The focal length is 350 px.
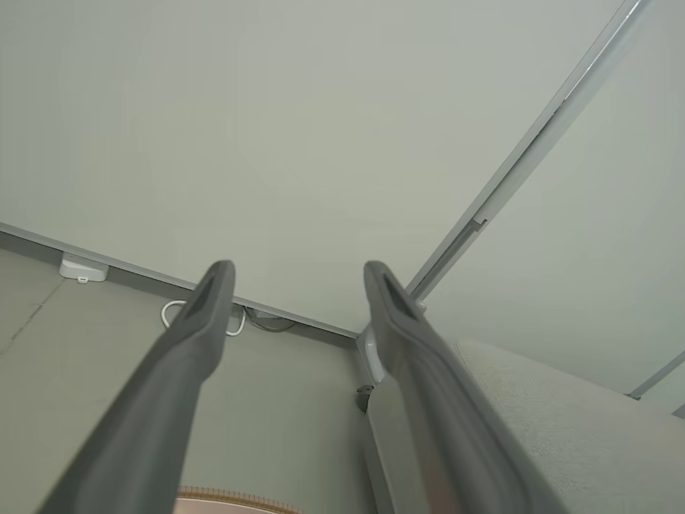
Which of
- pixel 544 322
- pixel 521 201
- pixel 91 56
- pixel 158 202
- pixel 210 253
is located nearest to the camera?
pixel 91 56

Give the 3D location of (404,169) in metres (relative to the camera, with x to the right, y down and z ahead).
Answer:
(0.129, -0.182, 0.729)

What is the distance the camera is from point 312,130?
0.649 metres

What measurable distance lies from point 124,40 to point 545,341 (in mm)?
1308

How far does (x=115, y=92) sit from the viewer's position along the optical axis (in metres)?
0.544

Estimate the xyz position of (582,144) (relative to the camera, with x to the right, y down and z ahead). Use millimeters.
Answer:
(519, -244, 772)

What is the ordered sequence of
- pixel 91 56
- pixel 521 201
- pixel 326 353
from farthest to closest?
pixel 326 353
pixel 521 201
pixel 91 56

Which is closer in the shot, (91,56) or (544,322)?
(91,56)

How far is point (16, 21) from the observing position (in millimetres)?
461

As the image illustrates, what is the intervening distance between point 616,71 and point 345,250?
65.2 cm

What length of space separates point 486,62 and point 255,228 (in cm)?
54.9

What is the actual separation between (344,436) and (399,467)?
0.218 metres

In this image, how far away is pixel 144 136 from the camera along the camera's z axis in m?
0.591

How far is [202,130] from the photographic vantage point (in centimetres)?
60.8

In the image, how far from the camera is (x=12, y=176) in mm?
577

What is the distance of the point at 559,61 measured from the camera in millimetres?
672

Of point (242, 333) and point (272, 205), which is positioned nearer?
point (272, 205)

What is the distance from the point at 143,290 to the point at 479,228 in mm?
808

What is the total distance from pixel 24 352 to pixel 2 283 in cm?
17.7

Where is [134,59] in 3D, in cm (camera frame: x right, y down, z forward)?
(-34.0, -32.5, 52.6)

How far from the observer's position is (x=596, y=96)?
0.717m

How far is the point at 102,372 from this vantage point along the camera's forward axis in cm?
58.6
